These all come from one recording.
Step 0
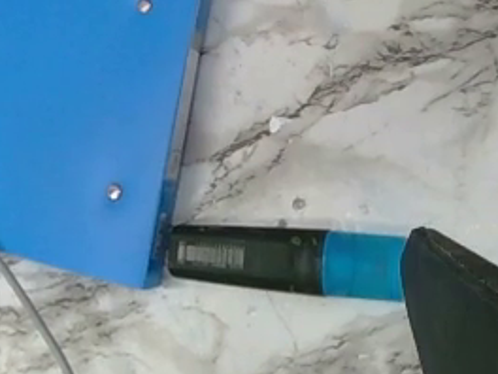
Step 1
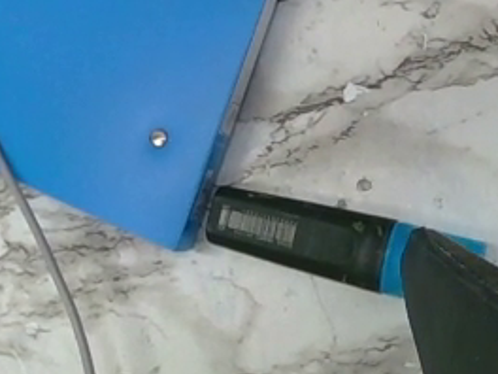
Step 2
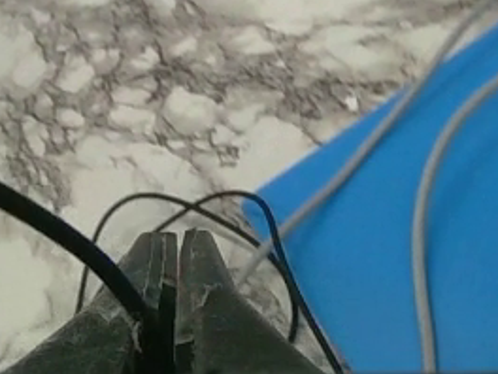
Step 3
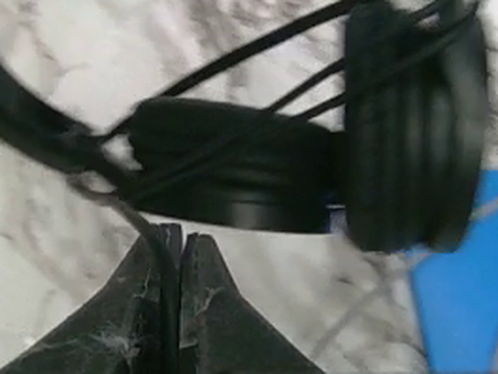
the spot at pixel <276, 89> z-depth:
41 cm.
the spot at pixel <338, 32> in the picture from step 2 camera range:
35 cm.
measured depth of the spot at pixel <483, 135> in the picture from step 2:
27 cm.
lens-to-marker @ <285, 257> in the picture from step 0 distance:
31 cm.
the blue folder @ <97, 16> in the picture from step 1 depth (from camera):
32 cm.
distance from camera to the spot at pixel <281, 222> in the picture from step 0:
33 cm.
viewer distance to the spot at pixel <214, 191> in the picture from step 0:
34 cm.
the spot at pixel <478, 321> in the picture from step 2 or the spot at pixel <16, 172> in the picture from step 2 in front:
The spot at pixel <478, 321> in the picture from step 2.
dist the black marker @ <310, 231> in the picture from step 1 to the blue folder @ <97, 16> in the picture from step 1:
13 cm.
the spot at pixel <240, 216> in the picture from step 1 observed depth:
29 cm.
